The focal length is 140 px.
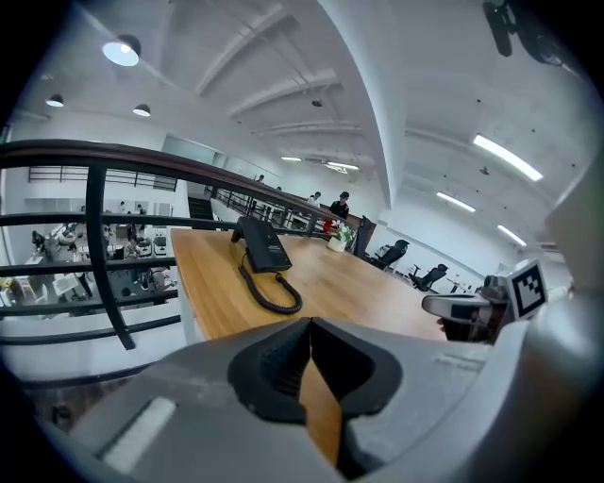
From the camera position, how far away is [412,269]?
4.31 metres

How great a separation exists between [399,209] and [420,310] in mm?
5161

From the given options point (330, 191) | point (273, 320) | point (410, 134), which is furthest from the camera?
point (330, 191)

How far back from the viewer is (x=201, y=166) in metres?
0.41

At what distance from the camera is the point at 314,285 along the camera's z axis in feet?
1.32

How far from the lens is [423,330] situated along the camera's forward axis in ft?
1.11

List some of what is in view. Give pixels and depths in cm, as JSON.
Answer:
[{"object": "telephone", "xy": [261, 247], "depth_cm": 38.0}]

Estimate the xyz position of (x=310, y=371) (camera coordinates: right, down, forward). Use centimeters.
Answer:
(0.6, 17.4, 15.9)

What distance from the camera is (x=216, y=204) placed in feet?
15.95

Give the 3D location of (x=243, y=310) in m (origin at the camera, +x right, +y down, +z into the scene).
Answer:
(-0.106, 0.113, 0.222)

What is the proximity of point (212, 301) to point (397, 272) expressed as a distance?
566.6 centimetres

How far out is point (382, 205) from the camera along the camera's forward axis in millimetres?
4753

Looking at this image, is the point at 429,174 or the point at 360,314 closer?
the point at 360,314

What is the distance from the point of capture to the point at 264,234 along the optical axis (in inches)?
16.72

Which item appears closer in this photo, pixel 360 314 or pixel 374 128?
pixel 360 314

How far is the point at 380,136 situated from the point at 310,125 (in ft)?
10.10

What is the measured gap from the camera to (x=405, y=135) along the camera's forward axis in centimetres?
234.0

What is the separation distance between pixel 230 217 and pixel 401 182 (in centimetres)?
602.5
